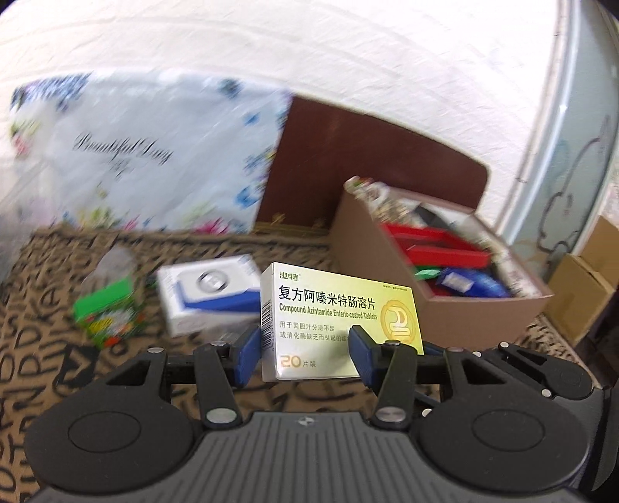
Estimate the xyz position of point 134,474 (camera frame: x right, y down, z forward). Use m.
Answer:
(-0.031, 0.039, 0.035)

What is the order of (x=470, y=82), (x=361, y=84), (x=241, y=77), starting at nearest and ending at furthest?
(x=241, y=77) < (x=361, y=84) < (x=470, y=82)

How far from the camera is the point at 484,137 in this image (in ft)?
1.753

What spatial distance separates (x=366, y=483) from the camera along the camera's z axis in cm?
3.8

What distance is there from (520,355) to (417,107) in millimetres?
470

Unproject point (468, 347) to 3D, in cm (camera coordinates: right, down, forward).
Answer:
(22.4, 11.7, 33.6)

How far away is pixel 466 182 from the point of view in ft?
1.747

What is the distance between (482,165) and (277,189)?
0.451m

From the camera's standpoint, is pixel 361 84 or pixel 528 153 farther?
pixel 528 153

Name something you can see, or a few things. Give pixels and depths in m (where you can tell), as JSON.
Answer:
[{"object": "white-and-blue box", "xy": [211, 292], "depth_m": 0.290}, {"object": "lettered cloth", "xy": [47, 337]}, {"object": "yellow tablet box", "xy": [341, 321], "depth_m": 0.153}, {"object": "green box", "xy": [110, 315], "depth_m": 0.207}, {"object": "cardboard box", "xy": [464, 310], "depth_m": 0.262}]

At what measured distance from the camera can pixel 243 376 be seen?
101 mm

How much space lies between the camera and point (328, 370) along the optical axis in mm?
138

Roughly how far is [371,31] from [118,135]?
16.93 inches

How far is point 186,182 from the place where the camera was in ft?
1.303

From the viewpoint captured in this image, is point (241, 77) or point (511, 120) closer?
point (241, 77)

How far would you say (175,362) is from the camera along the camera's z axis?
92 mm

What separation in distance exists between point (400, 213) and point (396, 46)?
305mm

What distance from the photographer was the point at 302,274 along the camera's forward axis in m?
0.151
